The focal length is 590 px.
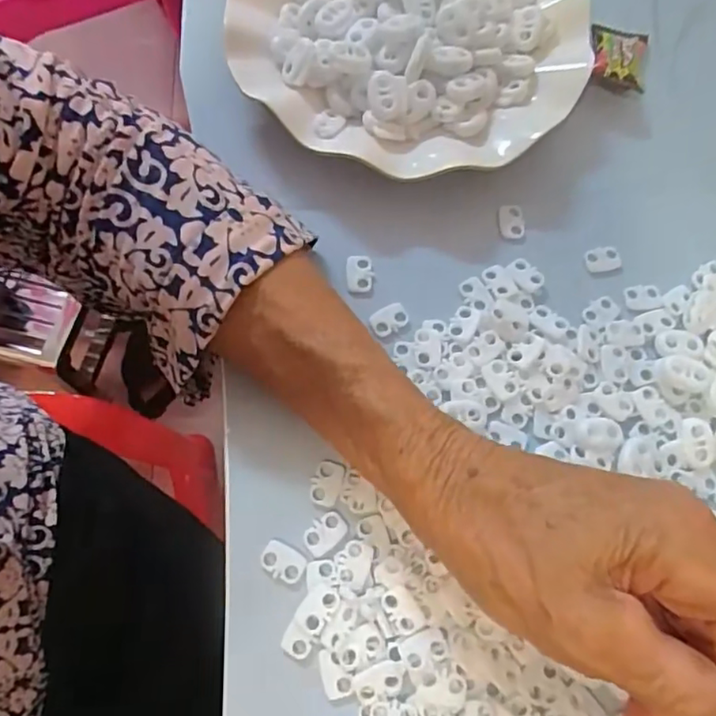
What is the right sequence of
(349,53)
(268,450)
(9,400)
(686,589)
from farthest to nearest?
(9,400)
(349,53)
(268,450)
(686,589)

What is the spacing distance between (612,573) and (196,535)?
338 millimetres

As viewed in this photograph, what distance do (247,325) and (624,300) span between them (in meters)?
0.18

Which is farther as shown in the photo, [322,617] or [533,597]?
[322,617]

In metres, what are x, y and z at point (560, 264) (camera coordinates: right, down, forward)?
(0.100, -0.046, 0.292)

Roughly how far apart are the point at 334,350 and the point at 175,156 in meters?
0.10

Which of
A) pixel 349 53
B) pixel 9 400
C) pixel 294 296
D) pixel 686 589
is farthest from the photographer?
pixel 9 400

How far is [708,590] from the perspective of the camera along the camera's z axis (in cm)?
16.4

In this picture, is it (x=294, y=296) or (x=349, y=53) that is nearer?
(x=294, y=296)

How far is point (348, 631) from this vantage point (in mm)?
229

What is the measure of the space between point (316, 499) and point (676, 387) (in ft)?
0.56

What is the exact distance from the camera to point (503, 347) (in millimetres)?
272

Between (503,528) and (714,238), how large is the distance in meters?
0.22

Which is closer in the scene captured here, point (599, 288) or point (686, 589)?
point (686, 589)

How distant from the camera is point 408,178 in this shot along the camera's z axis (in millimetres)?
280

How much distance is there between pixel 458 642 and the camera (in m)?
0.23

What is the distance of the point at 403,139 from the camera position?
29.0 cm

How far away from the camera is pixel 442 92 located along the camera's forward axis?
0.29 meters

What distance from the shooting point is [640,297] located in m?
0.29

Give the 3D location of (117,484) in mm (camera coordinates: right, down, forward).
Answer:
(-173, 91, 426)

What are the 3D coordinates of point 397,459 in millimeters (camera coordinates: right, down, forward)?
(13, 34, 199)

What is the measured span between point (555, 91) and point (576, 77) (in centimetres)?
1.3

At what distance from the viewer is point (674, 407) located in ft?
0.89
